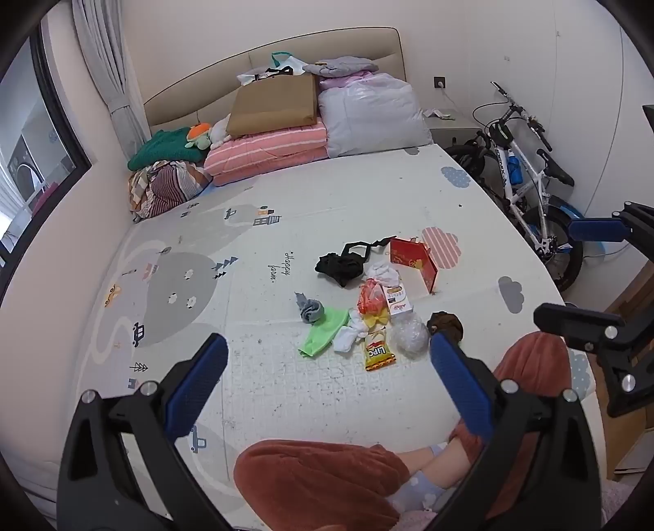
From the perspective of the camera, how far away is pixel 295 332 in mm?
572

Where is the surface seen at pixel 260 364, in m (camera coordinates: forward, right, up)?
(0.530, -0.157, -0.228)

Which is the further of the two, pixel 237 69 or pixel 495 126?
pixel 237 69

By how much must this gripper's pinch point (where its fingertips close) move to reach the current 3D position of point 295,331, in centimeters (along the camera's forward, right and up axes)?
(44.2, -7.9, -12.2)

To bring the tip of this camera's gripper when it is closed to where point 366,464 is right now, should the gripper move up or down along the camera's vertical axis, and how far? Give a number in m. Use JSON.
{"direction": "down", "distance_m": 0.290}

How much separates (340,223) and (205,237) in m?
0.519

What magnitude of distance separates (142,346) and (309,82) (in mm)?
1249

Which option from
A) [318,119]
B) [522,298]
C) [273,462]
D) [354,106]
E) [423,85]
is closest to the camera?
[273,462]

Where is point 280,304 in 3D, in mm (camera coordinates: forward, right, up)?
(628, -125, -99)

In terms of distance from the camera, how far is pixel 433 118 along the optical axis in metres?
1.329

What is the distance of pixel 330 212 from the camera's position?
0.832 m

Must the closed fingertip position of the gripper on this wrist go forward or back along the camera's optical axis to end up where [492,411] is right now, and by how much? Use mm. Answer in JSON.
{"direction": "back", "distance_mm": 67}

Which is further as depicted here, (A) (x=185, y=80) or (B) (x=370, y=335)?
(A) (x=185, y=80)

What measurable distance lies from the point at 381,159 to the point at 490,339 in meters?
0.838

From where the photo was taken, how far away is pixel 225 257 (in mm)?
767

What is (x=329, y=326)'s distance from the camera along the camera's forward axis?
0.555 meters

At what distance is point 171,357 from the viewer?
576 millimetres

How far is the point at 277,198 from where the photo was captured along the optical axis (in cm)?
94.3

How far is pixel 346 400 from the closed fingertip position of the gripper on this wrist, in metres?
0.413

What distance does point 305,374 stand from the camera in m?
0.508

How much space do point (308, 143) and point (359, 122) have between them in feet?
0.795

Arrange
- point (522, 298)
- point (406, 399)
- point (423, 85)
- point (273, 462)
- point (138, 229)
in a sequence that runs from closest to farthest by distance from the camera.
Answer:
point (273, 462) < point (406, 399) < point (522, 298) < point (138, 229) < point (423, 85)

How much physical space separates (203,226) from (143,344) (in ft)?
1.753

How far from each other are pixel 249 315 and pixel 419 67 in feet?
5.698

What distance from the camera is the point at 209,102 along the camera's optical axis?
1.209 metres

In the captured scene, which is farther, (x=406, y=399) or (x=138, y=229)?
(x=138, y=229)

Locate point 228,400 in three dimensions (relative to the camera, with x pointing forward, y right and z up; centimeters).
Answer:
(48.0, -22.9, -30.9)
